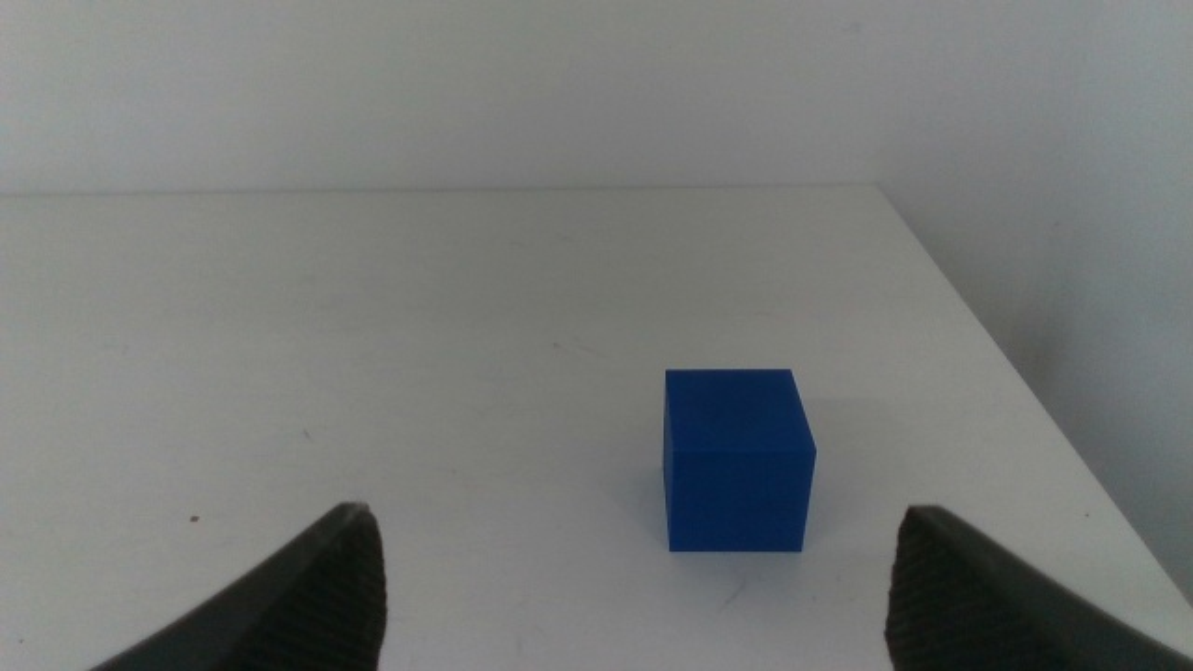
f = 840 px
Edge to edge, the blue cube spans 5.2 centimetres.
The depth of the blue cube is 29.5 centimetres.
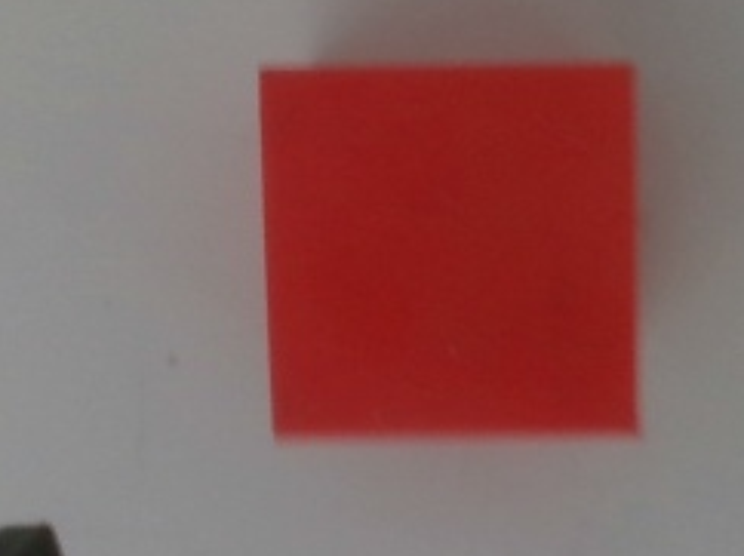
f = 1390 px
Edge to edge, the red cube spans 4.8 centimetres.
The depth of the red cube is 17.7 centimetres.
